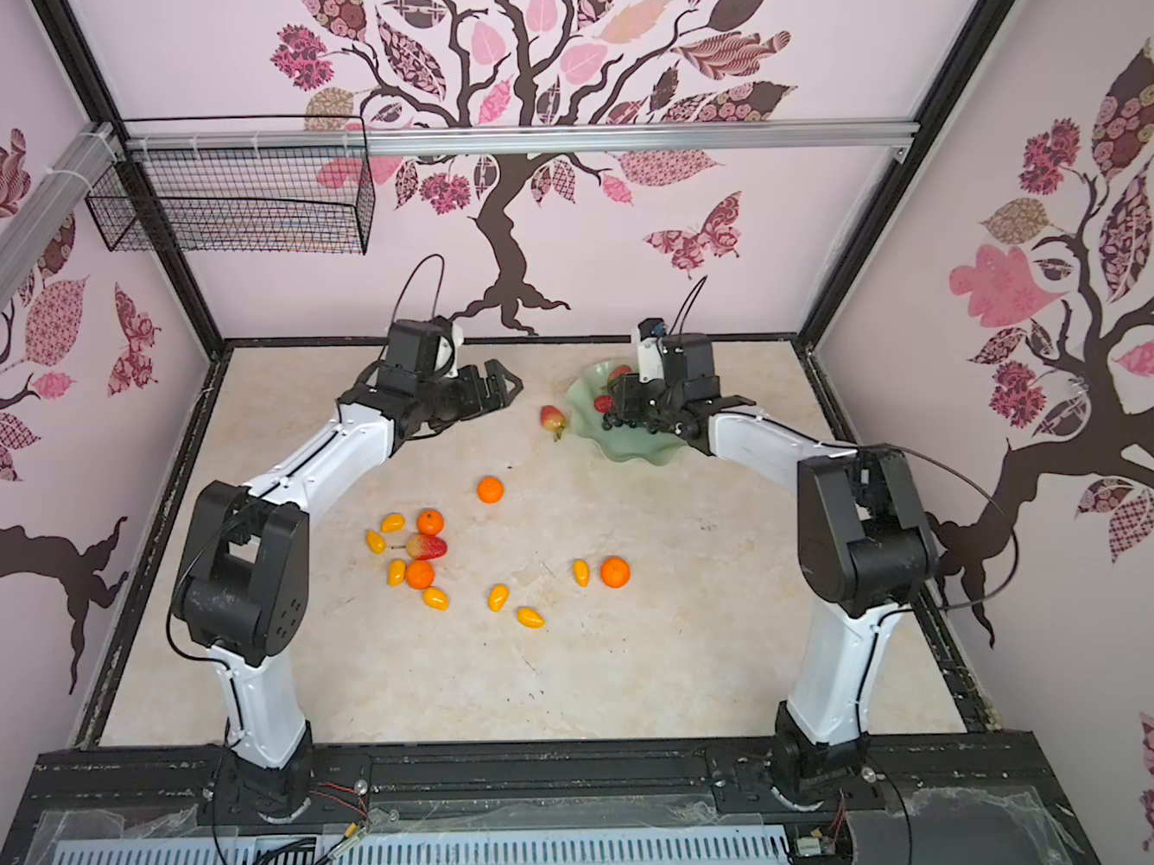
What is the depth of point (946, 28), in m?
0.861
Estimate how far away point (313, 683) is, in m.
0.845
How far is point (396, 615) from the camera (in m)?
0.900
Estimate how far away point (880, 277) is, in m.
1.105
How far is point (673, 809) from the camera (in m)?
0.736
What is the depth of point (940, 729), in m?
0.801
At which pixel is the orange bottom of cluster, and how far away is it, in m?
(420, 574), 0.906 m
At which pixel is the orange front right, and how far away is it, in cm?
(614, 571), 91.3 cm
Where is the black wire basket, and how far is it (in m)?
(228, 186), 0.958 m
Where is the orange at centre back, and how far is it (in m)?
(491, 489), 0.994 m
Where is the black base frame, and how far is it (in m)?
(925, 811), 0.740 m
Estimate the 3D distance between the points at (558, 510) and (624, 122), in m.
0.607
